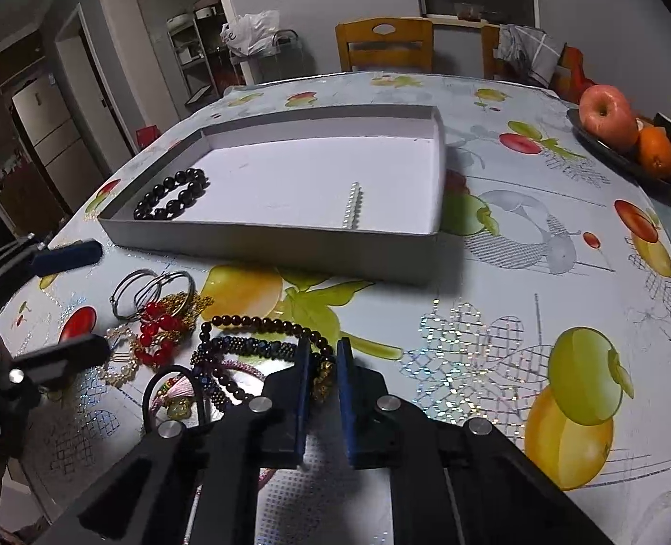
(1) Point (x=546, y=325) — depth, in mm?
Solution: 123 millimeters
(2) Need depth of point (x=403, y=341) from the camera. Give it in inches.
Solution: 5.3 inches
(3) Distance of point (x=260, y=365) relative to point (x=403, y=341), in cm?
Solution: 7.0 centimeters
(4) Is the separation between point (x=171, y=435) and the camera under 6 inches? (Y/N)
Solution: Y
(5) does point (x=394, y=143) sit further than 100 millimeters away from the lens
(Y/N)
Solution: Y
